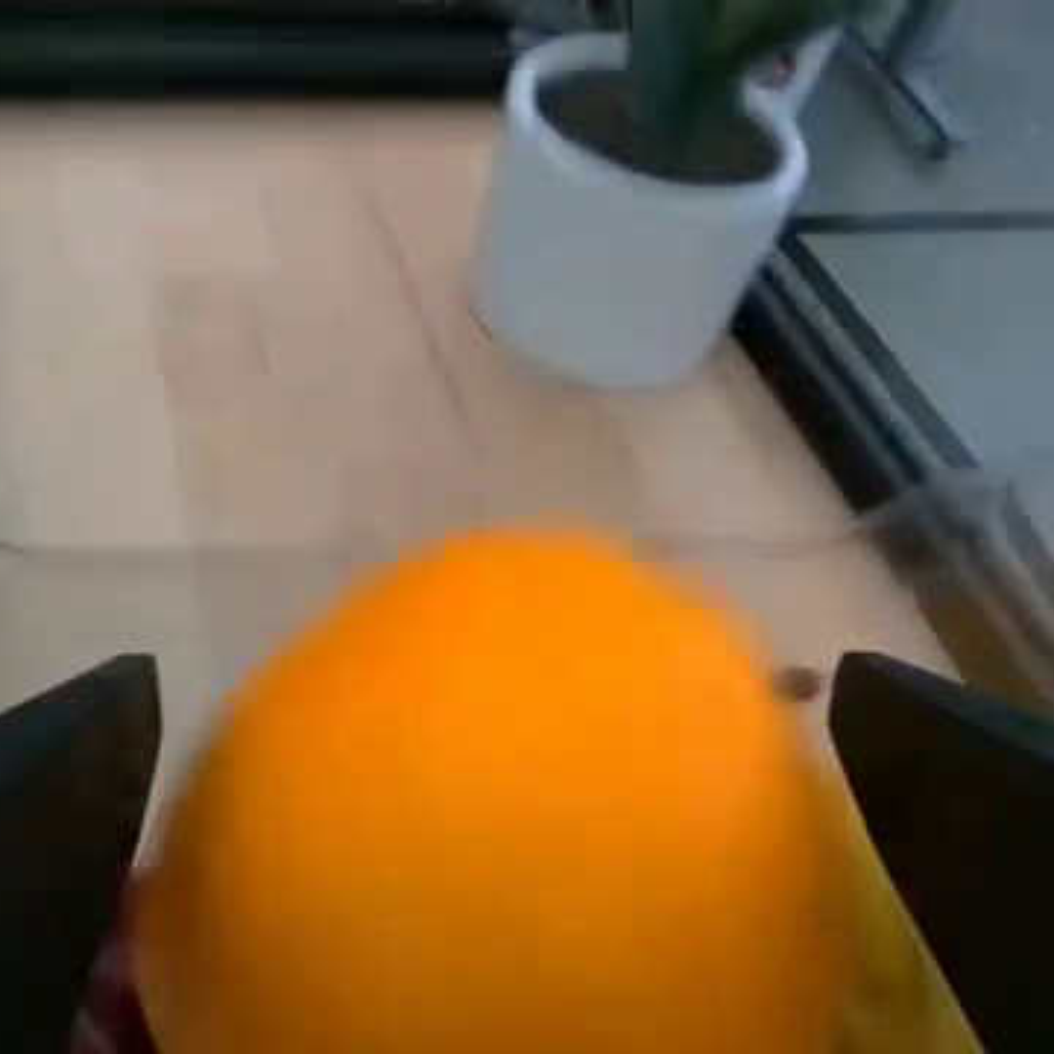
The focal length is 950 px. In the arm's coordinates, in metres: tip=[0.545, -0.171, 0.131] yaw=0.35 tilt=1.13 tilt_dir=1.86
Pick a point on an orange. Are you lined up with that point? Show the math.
Orange: at (484, 791)
Spot straight below the gripper: (497, 693)
Offset right in the picture ~ -0.005 m
Offset up in the picture ~ -0.019 m
Picture right, in the arm's axes = (cos(yaw), sin(yaw)) = (cos(0.35), sin(0.35)) = (0.939, 0.343)
Picture up, in the arm's axes = (-sin(yaw), cos(yaw)) = (-0.343, 0.939)
Move = offset right * picture right + offset up * picture up = -0.005 * (0.939, 0.343) + (-0.019) * (-0.343, 0.939) = (0.002, -0.020) m
Goal = tip + move = (0.545, -0.171) + (0.002, -0.020) = (0.547, -0.191) m
Distance to move = sqrt(0.002**2 + (-0.020)**2) = 0.02010 m
Lined up (within 0.02 m)? 0.02010 >= 0.02, so no
